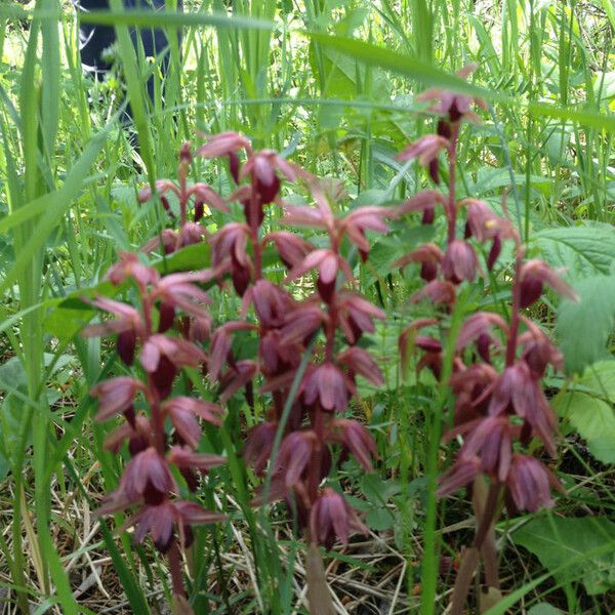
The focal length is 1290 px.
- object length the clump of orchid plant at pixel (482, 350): 26 cm.
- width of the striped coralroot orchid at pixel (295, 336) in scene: 9 cm.
